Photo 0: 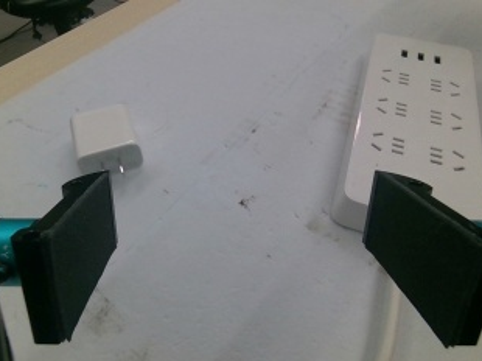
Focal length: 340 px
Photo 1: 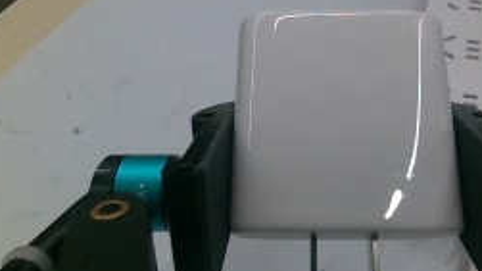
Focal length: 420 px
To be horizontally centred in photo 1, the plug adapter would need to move left.
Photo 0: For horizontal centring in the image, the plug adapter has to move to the right.
